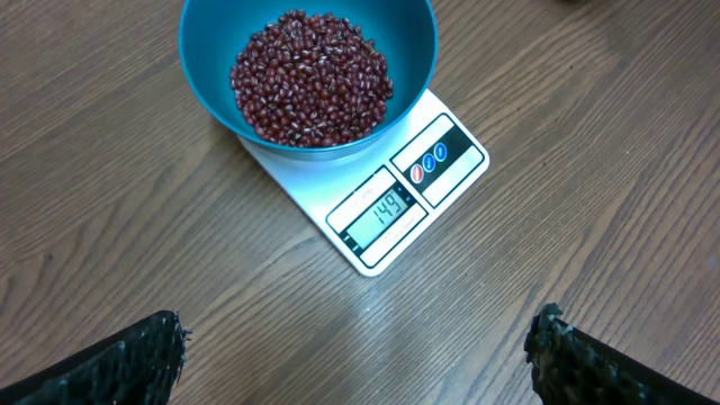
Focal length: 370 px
(1) Which way and how far, horizontally and vertically, to line the fingers up with the blue bowl at (218, 23)? A rough figure will do.
Solution: 10 cm to the left and 7 cm up should do it.
(2) How far away is the white scale at (374, 196) from the hand's fingertips? A rough figure will do.
Solution: I'd put it at 21 cm.
(3) From the fingertips, how far forward (along the gripper axis) is the blue bowl at (218, 23)? A rough figure will do.
Solution: About 22 cm along the axis.
